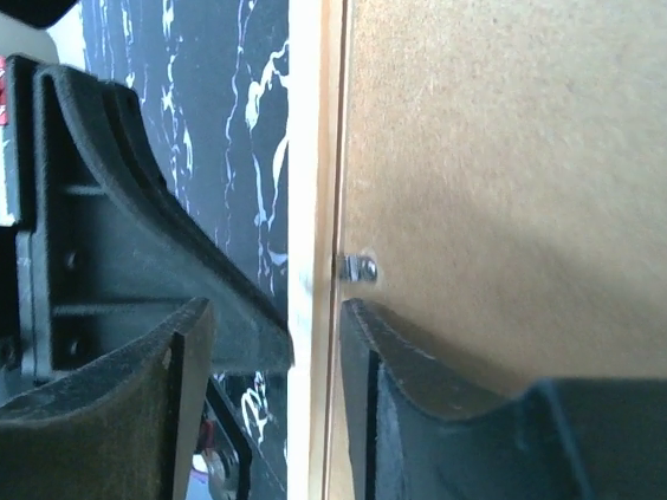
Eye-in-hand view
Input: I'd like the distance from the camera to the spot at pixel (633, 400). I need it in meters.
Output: About 0.03 m
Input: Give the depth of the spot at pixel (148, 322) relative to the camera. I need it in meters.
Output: About 0.17 m
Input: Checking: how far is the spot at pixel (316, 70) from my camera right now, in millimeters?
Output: About 141 mm
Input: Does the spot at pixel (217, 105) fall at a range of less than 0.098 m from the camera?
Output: No
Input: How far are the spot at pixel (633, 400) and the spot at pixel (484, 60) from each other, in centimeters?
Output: About 8 cm
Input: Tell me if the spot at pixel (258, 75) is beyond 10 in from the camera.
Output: No
